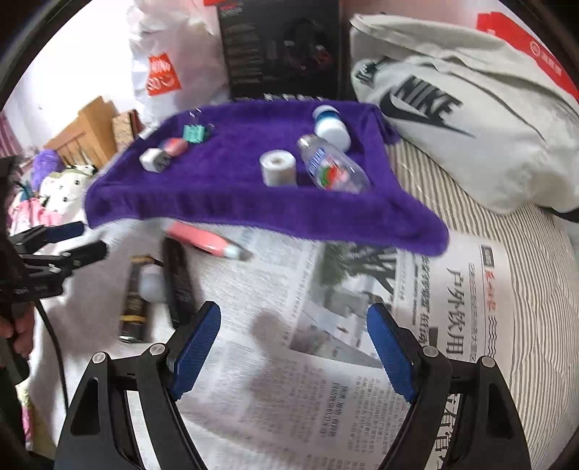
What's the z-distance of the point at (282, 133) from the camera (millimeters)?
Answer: 267
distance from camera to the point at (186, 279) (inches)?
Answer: 5.9
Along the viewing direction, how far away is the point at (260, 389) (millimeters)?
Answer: 110
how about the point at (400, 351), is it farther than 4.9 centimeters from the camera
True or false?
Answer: True
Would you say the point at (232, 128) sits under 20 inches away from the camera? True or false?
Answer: True
